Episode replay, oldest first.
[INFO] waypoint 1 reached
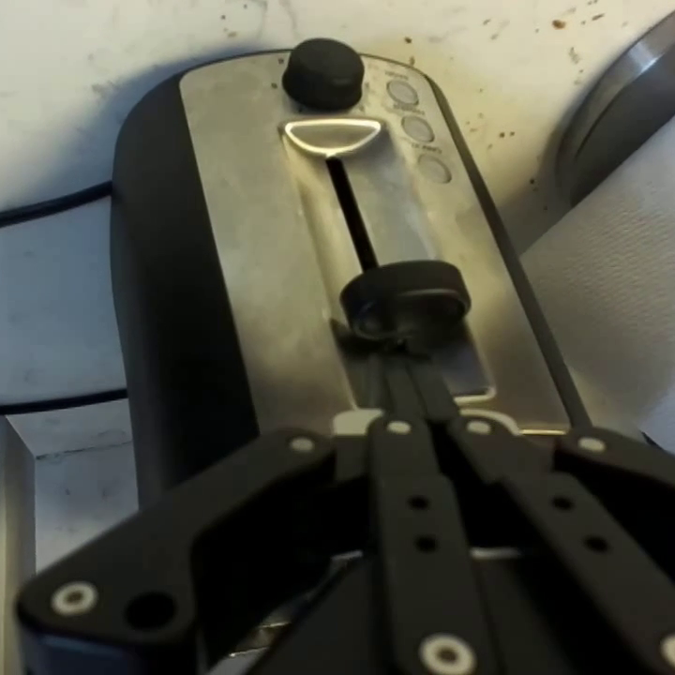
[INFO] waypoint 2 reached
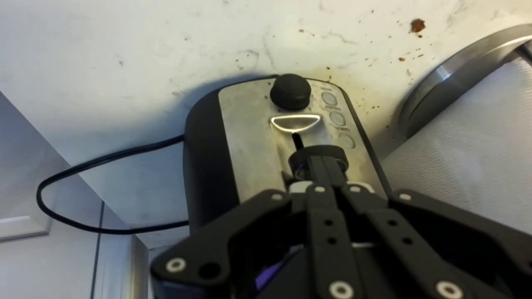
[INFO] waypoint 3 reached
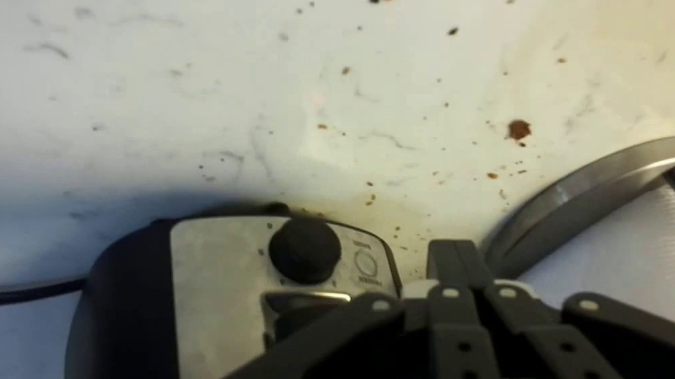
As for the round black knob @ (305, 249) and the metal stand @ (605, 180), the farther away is the metal stand.
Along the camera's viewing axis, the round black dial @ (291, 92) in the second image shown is 21.4 centimetres out.
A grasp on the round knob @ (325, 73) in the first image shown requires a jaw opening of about 2.8 centimetres.
